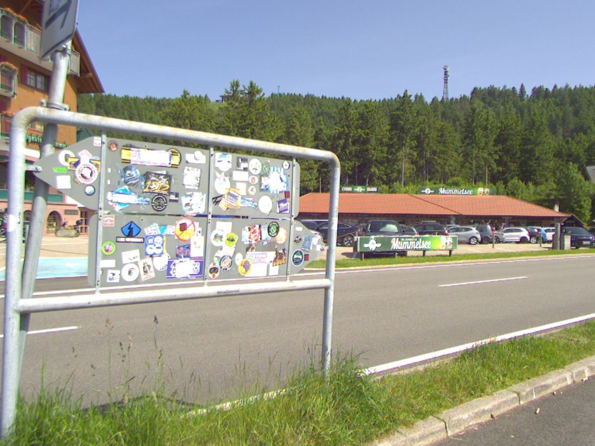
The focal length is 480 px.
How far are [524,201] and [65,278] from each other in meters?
69.4

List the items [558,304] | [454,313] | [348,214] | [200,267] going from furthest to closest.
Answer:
1. [348,214]
2. [558,304]
3. [454,313]
4. [200,267]

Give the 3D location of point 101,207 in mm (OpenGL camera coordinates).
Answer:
(-930, 71, -2217)

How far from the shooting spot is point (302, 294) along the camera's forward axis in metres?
9.14

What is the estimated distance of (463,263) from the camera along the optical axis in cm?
1639

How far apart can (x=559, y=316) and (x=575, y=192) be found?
76.3m

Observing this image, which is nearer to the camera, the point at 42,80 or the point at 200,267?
the point at 42,80

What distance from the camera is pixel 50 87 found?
6.82 ft

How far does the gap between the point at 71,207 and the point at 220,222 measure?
2.55ft

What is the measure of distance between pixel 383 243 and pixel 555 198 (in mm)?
68992

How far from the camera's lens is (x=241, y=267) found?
2.73 metres

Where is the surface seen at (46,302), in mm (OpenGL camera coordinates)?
(-4162, -1258, -7734)

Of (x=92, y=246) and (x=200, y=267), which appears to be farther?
(x=200, y=267)

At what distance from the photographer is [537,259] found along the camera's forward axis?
18.9 meters

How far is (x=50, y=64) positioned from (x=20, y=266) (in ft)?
2.81

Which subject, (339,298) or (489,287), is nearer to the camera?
(339,298)

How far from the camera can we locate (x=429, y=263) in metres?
16.5

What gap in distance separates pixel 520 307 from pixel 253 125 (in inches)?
2459

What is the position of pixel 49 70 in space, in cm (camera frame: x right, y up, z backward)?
(-109, 64, -206)

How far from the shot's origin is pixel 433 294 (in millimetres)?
9338

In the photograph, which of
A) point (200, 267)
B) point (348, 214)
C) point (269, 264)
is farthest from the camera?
point (348, 214)

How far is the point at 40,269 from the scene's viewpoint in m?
12.1

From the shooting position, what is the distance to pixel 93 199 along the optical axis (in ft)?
7.19
